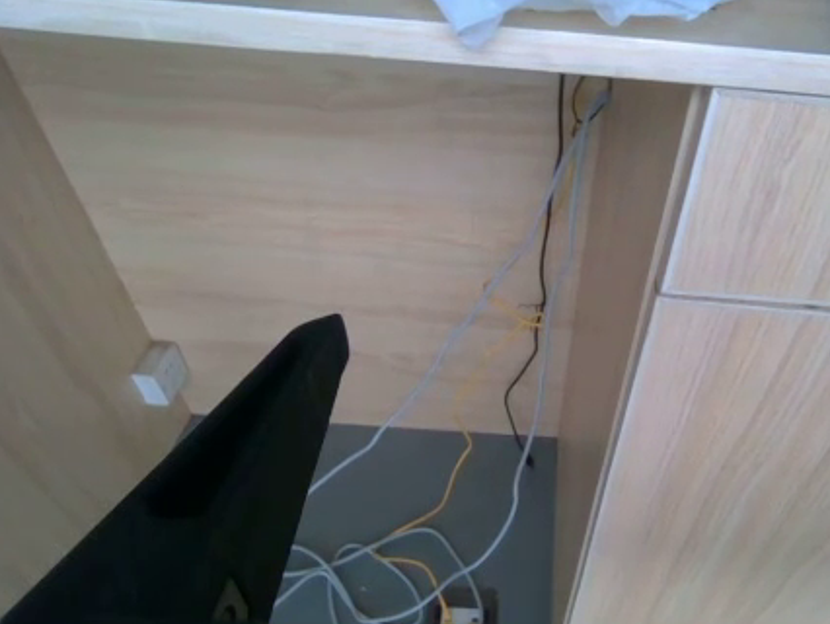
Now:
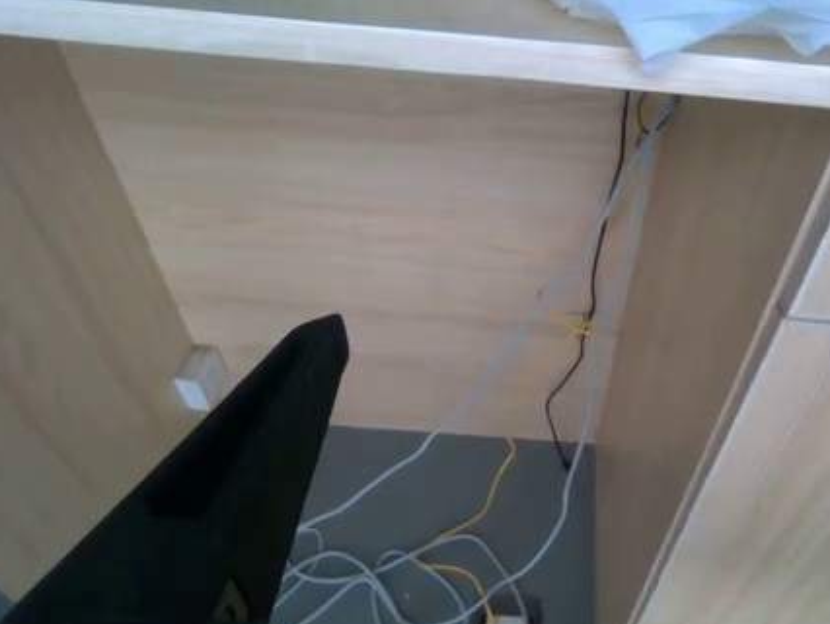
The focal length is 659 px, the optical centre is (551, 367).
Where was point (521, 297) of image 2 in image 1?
[474, 290]
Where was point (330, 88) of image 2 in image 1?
[270, 80]
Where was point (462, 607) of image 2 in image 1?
[418, 599]
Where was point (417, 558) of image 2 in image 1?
[375, 551]
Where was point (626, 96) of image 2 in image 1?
[556, 85]
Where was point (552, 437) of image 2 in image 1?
[511, 431]
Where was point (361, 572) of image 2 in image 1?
[318, 565]
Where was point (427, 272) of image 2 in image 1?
[379, 265]
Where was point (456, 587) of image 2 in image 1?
[413, 580]
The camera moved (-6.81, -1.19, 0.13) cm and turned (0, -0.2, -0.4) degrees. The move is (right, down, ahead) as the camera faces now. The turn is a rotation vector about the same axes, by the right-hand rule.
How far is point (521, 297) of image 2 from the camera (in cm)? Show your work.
Match in image 1: (474, 290)
Lens distortion: small
Without the rotation = (474, 290) rotated by (0, 0.2, 0.4) degrees = (477, 290)
Disparity in x = 477 - 521 = -44 px
Pixels from centre = 477 - 551 = -74 px
Depth = (focal length * move right - pixels from centre * move ahead) / disparity = (659 * (-6.81) - (-74) * 0.13) / (-44) = (-4487.79 - (-9.62)) / (-44) = -4478.17 / (-44) = 101.8 cm
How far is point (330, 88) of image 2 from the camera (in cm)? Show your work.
Match in image 1: (270, 80)
Lens distortion: small
Without the rotation = (270, 80) rotated by (0, 0.2, 0.4) degrees = (275, 78)
Disparity in x = 275 - 330 = -55 px
Pixels from centre = 275 - 551 = -276 px
Depth = (focal length * move right - pixels from centre * move ahead) / disparity = (659 * (-6.81) - (-276) * 0.13) / (-55) = (-4487.79 - (-35.88)) / (-55) = -4451.91 / (-55) = 80.9 cm
